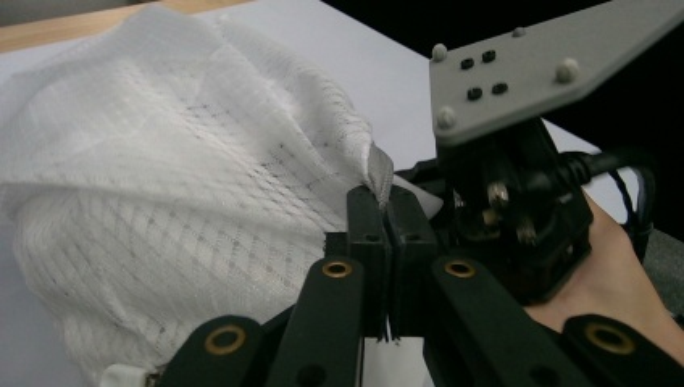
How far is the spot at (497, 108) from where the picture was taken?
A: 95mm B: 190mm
A: 95mm
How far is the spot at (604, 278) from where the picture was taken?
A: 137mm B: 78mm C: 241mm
A: 137mm
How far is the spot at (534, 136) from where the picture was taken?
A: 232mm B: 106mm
B: 106mm
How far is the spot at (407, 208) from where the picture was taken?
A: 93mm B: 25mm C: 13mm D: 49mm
A: 93mm
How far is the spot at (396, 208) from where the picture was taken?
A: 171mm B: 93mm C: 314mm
B: 93mm
